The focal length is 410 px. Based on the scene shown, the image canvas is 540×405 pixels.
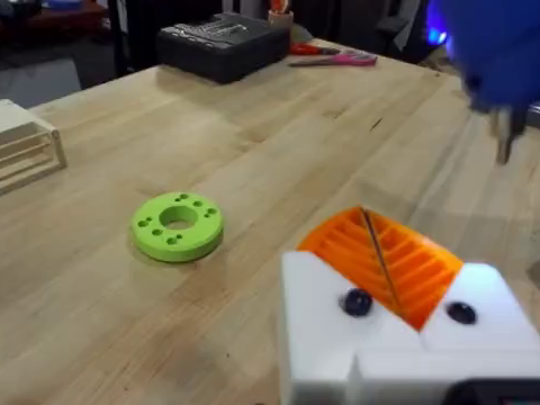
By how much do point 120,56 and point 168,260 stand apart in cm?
281.0

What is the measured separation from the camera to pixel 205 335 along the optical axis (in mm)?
326

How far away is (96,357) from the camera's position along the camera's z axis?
30.2 cm

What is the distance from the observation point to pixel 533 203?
51.8cm

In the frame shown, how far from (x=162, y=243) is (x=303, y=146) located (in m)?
0.279

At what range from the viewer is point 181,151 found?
543 millimetres

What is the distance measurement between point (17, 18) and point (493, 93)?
1471mm

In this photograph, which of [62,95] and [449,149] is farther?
[62,95]

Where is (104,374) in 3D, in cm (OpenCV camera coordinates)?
(-12.0, 12.4, 29.3)

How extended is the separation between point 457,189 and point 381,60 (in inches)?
19.30

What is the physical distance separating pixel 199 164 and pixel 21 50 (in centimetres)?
121.0

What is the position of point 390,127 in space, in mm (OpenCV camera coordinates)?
(191, -118, 652)

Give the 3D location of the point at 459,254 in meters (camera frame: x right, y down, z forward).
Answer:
(0.198, 0.055, 0.431)

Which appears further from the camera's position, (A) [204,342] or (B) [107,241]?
(B) [107,241]

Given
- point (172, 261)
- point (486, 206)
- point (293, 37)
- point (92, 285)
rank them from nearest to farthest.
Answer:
point (92, 285) < point (172, 261) < point (486, 206) < point (293, 37)

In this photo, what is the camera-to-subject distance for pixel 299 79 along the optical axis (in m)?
0.784

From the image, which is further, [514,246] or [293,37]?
[293,37]

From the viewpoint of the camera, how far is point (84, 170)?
1.605ft

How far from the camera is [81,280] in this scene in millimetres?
358

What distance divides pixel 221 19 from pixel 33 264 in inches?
25.41

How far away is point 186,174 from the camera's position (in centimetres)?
50.1

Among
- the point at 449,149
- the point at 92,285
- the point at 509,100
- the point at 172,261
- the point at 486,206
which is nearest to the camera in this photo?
the point at 509,100

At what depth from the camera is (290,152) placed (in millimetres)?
565
